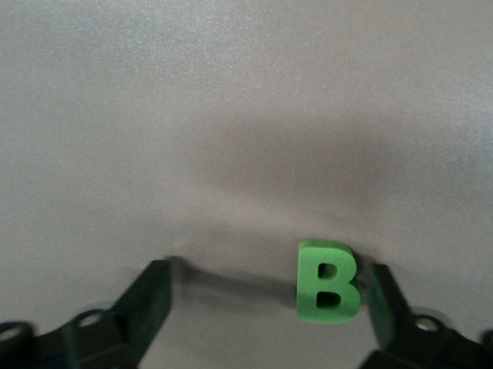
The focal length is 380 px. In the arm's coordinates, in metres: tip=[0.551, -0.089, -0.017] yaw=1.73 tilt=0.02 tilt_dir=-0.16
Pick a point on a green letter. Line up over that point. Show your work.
Green letter: pixel (327, 293)
Going straight down, the gripper lands at: (270, 284)
Error right in the image ≈ 0.025 m
Error up in the image ≈ 0.002 m
Image right, in the arm's axes = (cos(yaw), sin(yaw)) = (cos(1.73), sin(1.73)) = (-0.159, 0.987)
Image up, in the arm's axes = (-sin(yaw), cos(yaw)) = (-0.987, -0.159)
Move = error right × image right + error up × image up = 0.025 × (-0.159, 0.987) + 0.002 × (-0.987, -0.159) = (-0.006, 0.024) m
New position = tip + move = (0.551, -0.089) + (-0.006, 0.024) = (0.545, -0.065) m
Distance to move = √((-0.006)² + 0.024²) = 0.025 m
Lined up before the move (within 0.02 m)? 0.025 ≥ 0.02, so no
